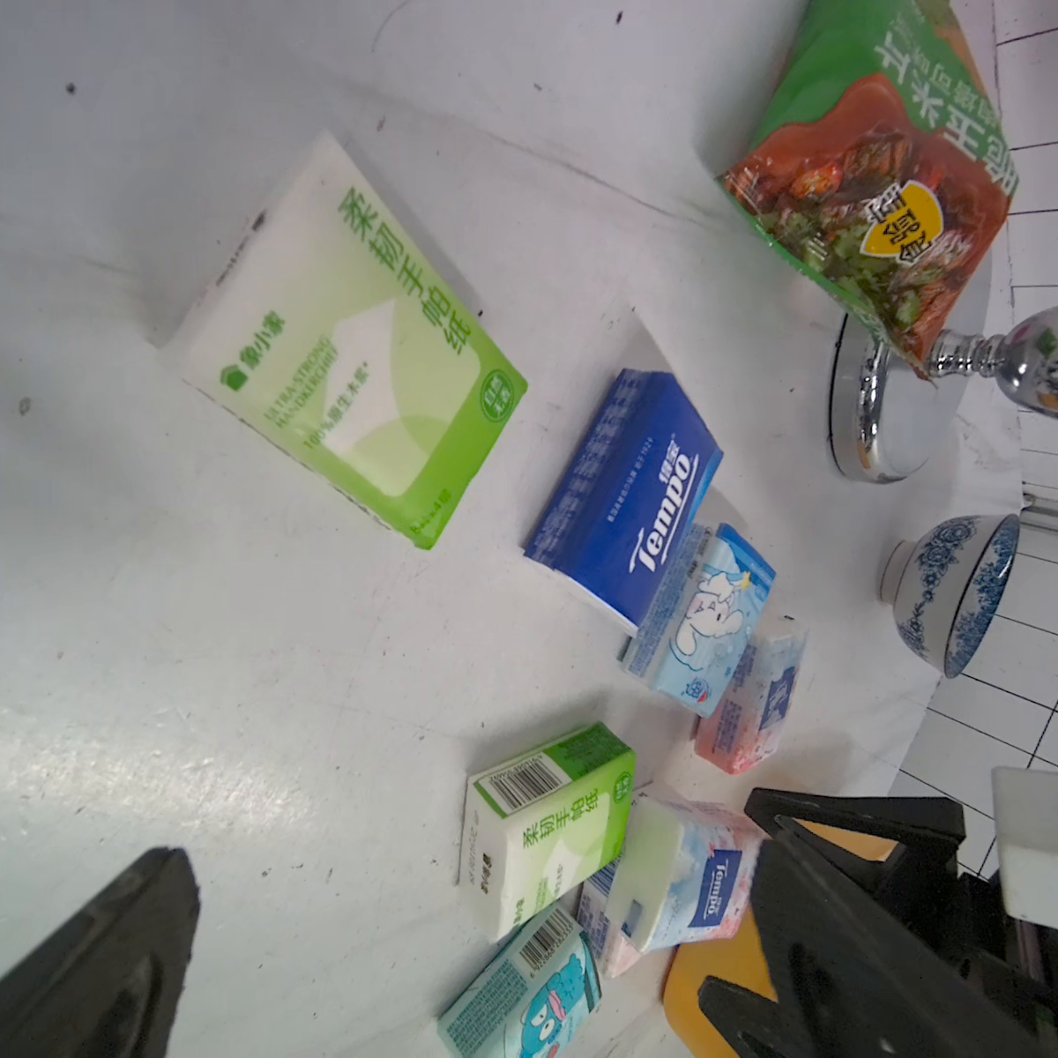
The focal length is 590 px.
A ruler laid along the green packet at (331, 339) would read about 73 millimetres.
The width of the green packet at (331, 339) is 50 millimetres.
Looking through the camera, the green packet at (331, 339) is about 123 millimetres away.
